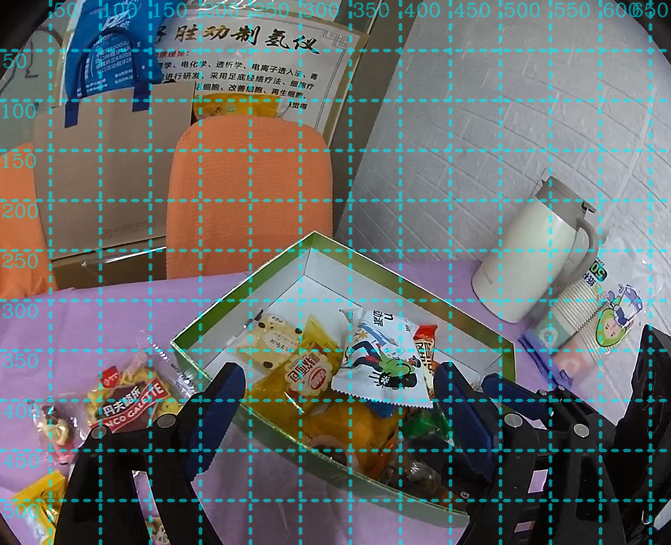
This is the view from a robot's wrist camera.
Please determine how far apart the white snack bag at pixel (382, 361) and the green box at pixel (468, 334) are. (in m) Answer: 0.152
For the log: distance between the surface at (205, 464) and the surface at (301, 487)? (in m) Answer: 0.147
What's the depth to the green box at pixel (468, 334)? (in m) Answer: 0.281
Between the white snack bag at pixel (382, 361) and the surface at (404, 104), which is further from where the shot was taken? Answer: surface at (404, 104)
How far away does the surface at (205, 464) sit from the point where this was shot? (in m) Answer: 0.061
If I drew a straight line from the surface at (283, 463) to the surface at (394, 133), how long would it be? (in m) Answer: 0.877
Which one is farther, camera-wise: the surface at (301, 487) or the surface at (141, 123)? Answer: surface at (141, 123)
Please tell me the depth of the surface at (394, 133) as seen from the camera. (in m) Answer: 0.768
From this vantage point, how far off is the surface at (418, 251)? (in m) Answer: 0.732
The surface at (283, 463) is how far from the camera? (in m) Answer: 0.173
